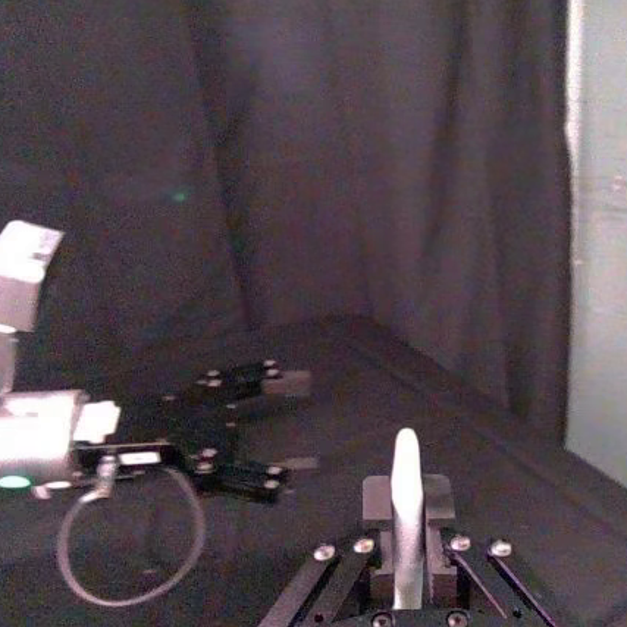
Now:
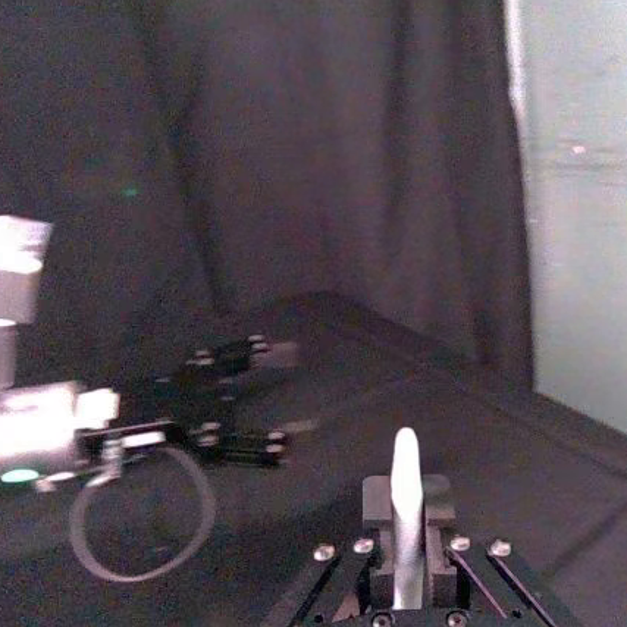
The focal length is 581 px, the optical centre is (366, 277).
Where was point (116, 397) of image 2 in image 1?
[119, 411]
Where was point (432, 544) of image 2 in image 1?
on the gripper
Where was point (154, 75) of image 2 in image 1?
[205, 85]
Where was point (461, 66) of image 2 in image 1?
[515, 98]
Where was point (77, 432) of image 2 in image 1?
[72, 444]
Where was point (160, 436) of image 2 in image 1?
[157, 457]
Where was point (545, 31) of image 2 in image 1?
[606, 68]
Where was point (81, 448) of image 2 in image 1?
[75, 461]
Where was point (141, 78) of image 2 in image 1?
[192, 87]
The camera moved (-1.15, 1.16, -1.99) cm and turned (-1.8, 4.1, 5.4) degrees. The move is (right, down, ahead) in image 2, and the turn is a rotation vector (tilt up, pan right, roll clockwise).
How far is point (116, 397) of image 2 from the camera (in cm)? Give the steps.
Same point in image 1: (119, 411)
Lens distortion: small
Without the rotation = (119, 411) rotated by (1.8, -4.1, -5.4) degrees = (84, 421)
Shift in x = 84 − 116 = -32 px
Pixels from centre = 84 − 366 = -282 px
Depth = (focal length × move right − pixels from centre × move ahead) / shift = (581 × (-1.15) − (-282) × (-1.99)) / (-32) = (-668.15 − 561.18) / (-32) = -1229.33 / (-32) = 38.4 cm
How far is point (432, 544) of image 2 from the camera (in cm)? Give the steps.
Same point in image 1: it moves with the camera, so can't triangulate
Depth by eye ≈ 13.5 cm
